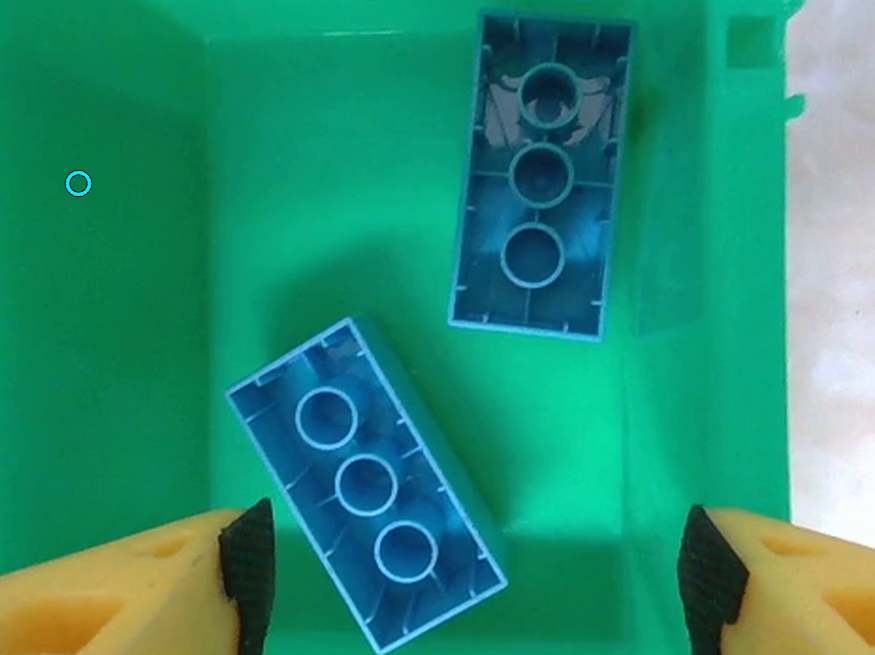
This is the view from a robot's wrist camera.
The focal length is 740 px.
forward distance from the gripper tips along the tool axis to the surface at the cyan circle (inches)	2.0
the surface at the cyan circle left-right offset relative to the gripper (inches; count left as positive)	2.7
